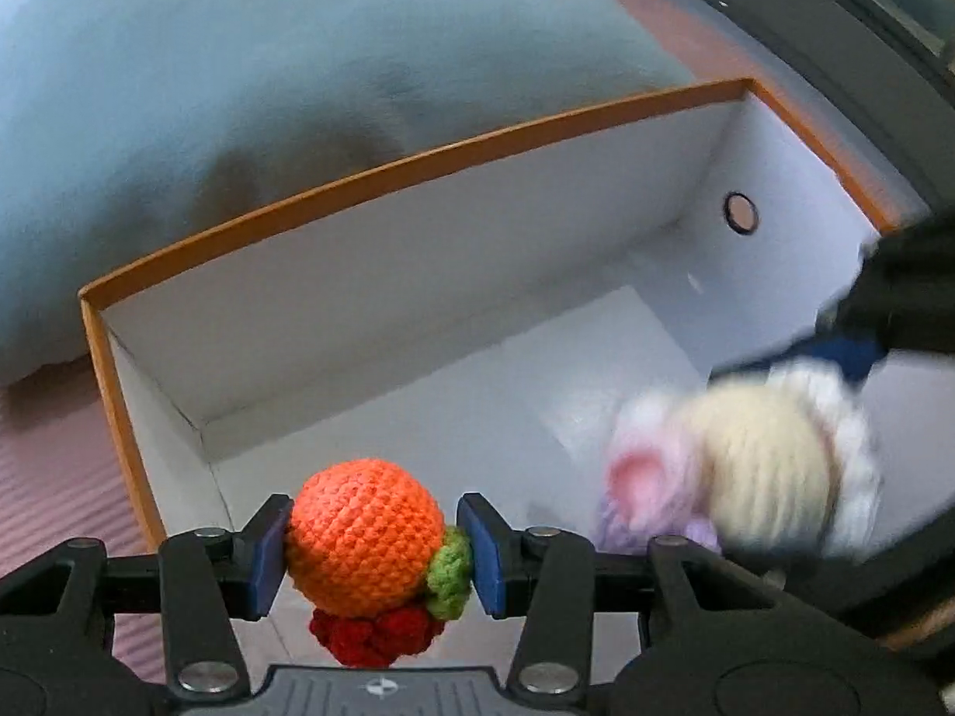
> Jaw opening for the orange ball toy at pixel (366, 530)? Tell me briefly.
33 millimetres
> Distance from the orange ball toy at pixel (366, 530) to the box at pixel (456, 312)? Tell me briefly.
My estimate is 137 millimetres.
